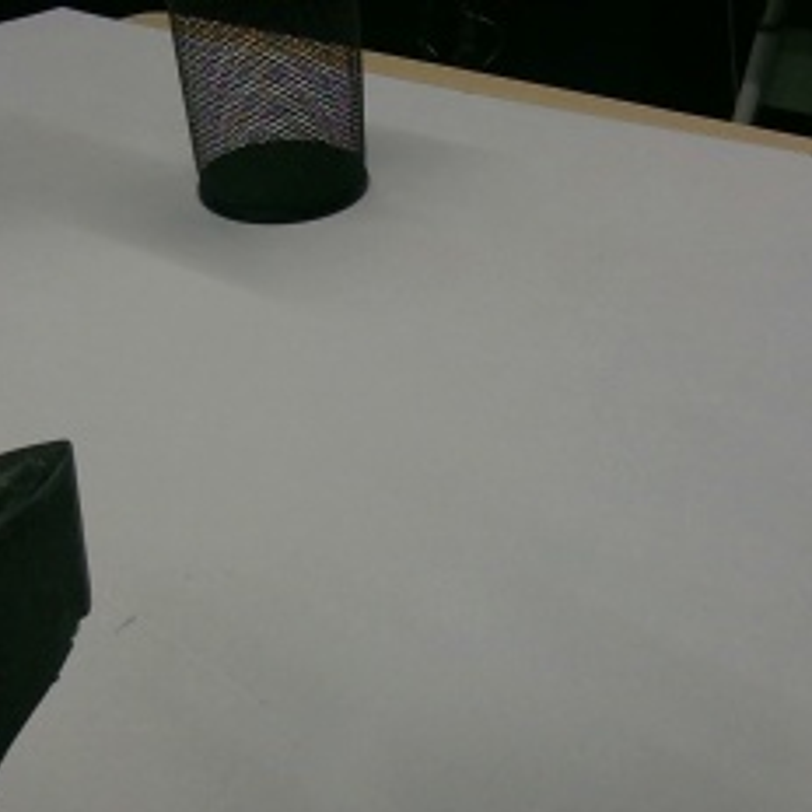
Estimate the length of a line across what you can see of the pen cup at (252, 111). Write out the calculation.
Actual span ≈ 7.6 cm
Edge pixels: (186, 113), (361, 108)
Span in the image = sqrt((361 - 186)^2 + (113 - 108)^2) = 175 px
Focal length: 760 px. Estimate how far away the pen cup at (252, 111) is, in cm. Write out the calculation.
Distance from the camera = focal length * actual span / span in the image = 760 * 7.6 / 175 = 33.0 cm
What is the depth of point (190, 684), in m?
0.177
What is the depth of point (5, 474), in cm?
7.6
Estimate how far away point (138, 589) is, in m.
0.197
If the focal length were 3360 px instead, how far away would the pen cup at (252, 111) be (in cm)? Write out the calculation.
Distance from the camera = focal length * actual span / span in the image = 3360 * 7.6 / 175 = 145.9 cm
